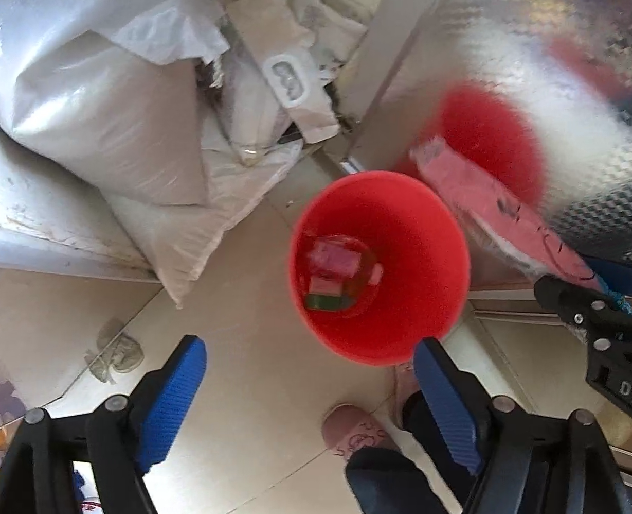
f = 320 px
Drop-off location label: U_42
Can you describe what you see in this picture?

My view looks down past blue-padded gripper fingers at a red bin with a few small items in it on a tiled floor, with plastic bags to one side and someone's slippered feet nearby.

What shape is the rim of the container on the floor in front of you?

Round

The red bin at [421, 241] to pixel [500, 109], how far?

~0.23 m

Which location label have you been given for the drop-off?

U_42

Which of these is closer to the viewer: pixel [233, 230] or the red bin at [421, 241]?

The red bin at [421, 241]

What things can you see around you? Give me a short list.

Red bin, plastic bags, slippers, tiled floor, pink packet, shiny metallic surface

